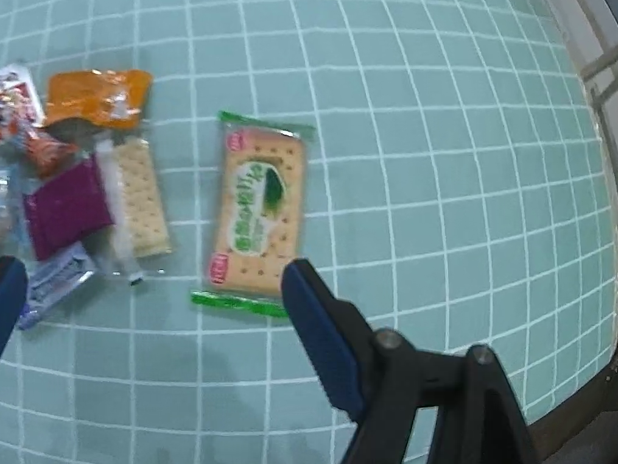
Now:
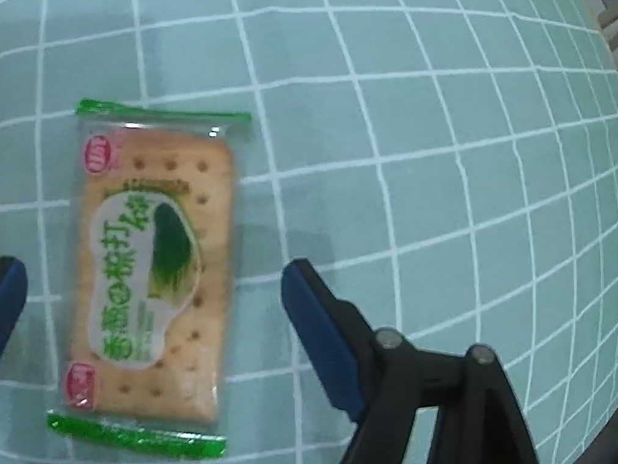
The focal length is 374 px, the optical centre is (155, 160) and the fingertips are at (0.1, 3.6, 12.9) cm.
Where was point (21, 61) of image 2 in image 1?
[179, 84]
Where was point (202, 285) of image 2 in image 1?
[288, 212]
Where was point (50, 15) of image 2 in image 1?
[195, 56]
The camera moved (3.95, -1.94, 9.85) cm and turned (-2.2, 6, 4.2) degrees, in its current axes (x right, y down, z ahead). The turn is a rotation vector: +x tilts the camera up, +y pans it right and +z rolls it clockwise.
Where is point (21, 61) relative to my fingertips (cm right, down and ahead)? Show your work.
Same point in image 1: (179, 84)
Lens distortion: too large to triangulate
Depth: about 13.7 cm
Right of the camera: about -5.3 cm
Down from the camera: about -3.9 cm
Offset = (right, down, depth) - fingertips = (-5.3, -3.9, 13.7) - (0.1, 3.6, 12.9) = (-5.4, -7.5, 0.8) cm
Between the fingers? no
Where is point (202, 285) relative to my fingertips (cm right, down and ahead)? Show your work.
Same point in image 1: (288, 212)
Lens distortion: small
Without the rotation = (288, 212) rotated by (2.2, -6, -4.2) degrees = (248, 188)
Disparity in y = 188 - 285 = -97 px
Pixels from centre = 188 - 160 = 28 px
Depth = (focal length * move down - pixels from centre * move ahead) / disparity = (374 * (-1.94) - 28 * 9.85) / (-97) = (-725.56 - 275.8) / (-97) = -1001.36 / (-97) = 10.3 cm
Right of the camera: about 1.4 cm
Down from the camera: about 3.6 cm
Offset = (right, down, depth) - fingertips = (1.4, 3.6, 10.3) - (0.1, 3.6, 12.9) = (1.3, 0.0, -2.6) cm
Between the fingers? maybe
